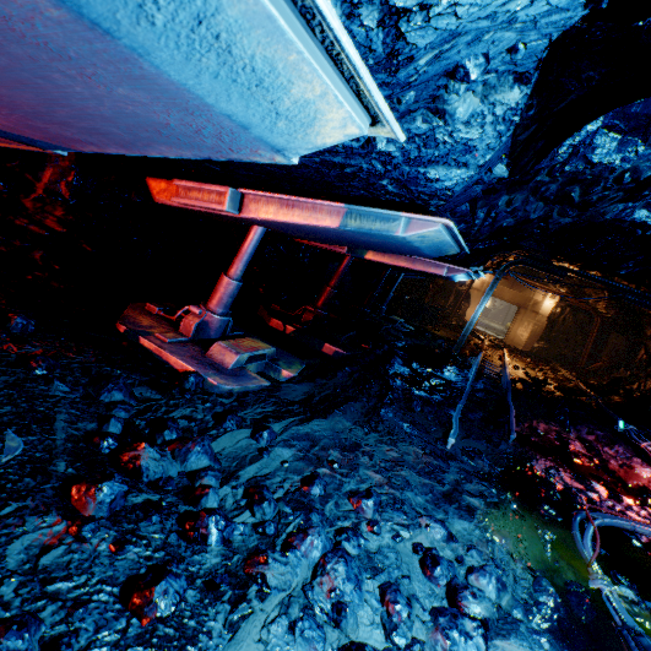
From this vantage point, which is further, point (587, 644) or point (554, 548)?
point (554, 548)

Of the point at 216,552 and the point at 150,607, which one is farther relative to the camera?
the point at 216,552

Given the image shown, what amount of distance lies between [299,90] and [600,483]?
6.93 metres

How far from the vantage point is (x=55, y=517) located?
76.7 inches

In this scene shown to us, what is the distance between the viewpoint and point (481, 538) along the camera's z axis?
331 cm

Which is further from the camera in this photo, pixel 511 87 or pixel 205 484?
pixel 205 484

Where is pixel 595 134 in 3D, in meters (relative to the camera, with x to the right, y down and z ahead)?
(2.67, -1.90, 3.69)

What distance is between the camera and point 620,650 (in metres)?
2.76

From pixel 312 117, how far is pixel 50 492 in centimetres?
219

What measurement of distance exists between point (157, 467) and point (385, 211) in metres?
2.37

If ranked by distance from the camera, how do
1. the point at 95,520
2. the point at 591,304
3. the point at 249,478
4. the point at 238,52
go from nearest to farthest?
the point at 238,52
the point at 95,520
the point at 249,478
the point at 591,304

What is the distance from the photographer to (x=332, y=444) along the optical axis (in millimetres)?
3845

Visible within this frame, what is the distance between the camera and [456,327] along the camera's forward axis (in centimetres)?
1990

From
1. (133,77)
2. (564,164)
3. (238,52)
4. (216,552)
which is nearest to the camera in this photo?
(238,52)

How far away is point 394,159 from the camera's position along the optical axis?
7.97ft

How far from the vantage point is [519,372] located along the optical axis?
44.3 ft

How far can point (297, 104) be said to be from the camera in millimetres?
1090

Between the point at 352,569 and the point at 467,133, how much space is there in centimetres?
266

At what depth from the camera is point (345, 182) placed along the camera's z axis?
287 cm

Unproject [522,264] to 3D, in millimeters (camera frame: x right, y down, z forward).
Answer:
(5915, -1849, 11401)

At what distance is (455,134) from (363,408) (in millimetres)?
3538

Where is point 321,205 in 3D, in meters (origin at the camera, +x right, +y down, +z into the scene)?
(-0.02, -1.02, 3.27)

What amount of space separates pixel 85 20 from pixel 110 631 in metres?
2.00
